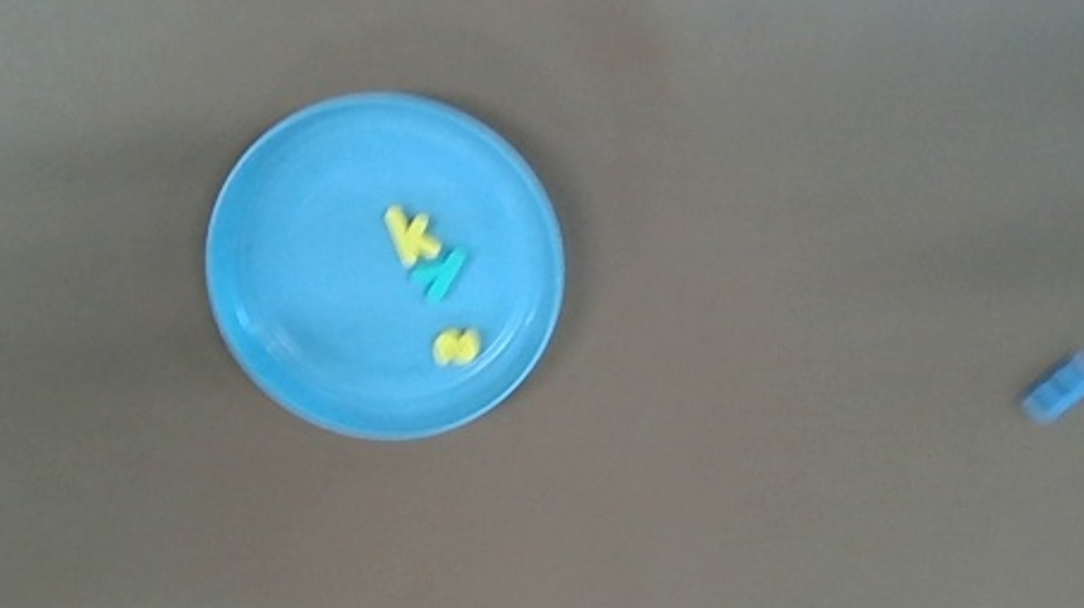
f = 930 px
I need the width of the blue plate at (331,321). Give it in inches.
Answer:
Close to 7.8 in.
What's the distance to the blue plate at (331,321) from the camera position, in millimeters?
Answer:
Estimated at 545 mm.
